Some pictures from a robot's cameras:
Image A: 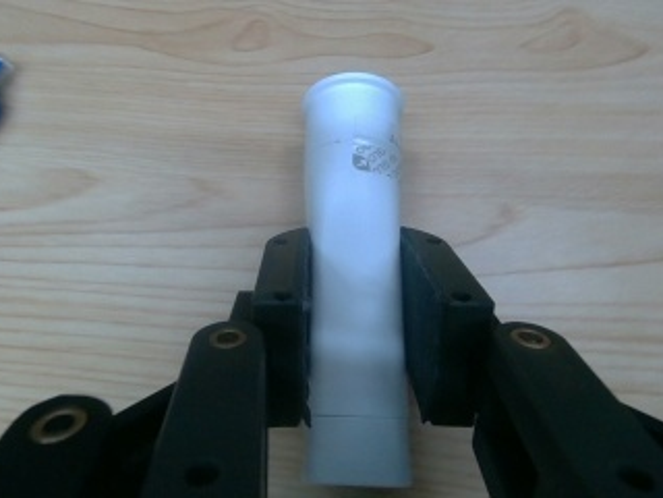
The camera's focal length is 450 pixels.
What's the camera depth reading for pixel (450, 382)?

0.077 meters

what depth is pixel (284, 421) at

0.079 meters

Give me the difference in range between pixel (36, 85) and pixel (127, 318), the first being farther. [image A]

0.028 meters

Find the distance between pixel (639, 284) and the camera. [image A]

0.118 meters

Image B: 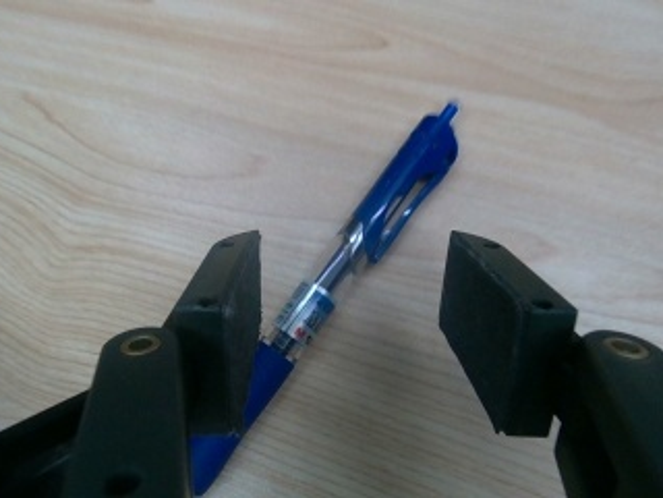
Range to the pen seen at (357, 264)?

0.128 meters

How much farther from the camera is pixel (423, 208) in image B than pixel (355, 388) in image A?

0.057 meters

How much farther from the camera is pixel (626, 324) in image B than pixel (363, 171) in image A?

0.032 meters

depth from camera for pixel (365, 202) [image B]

0.132 meters

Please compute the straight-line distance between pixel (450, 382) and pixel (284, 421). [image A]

0.030 meters

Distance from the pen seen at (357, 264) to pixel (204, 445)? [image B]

0.061 meters

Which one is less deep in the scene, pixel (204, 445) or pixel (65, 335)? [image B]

Pixel (204, 445)

